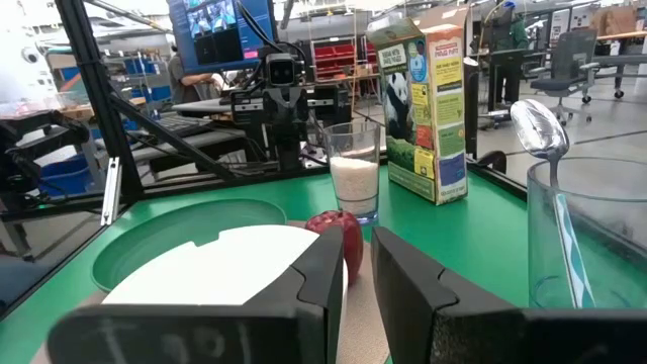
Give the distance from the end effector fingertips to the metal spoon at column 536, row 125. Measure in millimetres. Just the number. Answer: 242
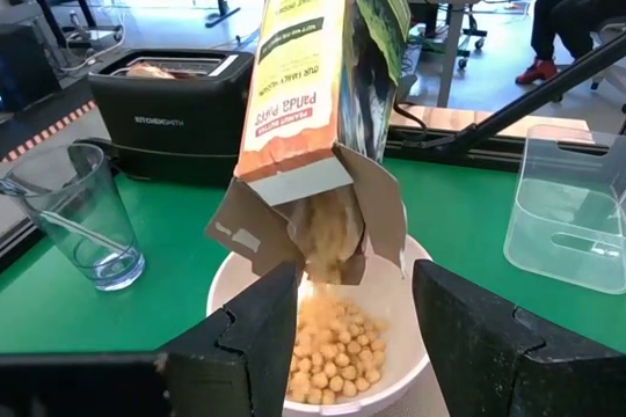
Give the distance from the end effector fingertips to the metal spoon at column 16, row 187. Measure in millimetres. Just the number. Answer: 342
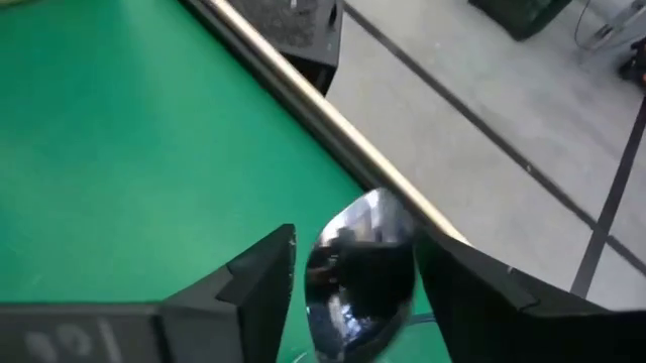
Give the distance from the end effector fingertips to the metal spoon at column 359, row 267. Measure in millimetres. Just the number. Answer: 10
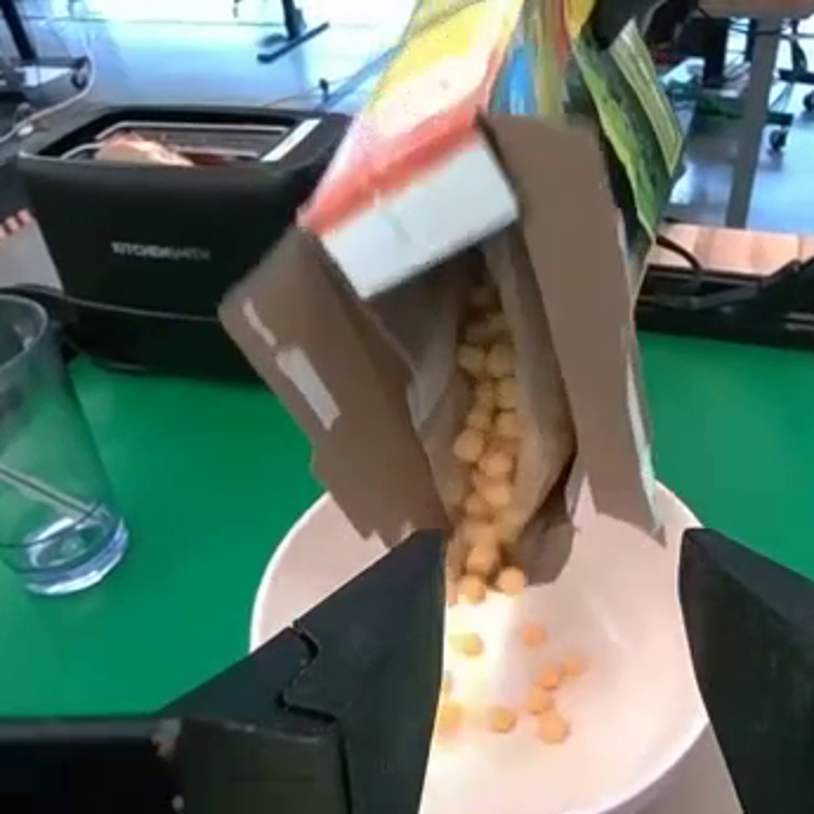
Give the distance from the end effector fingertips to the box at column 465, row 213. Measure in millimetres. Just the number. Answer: 89
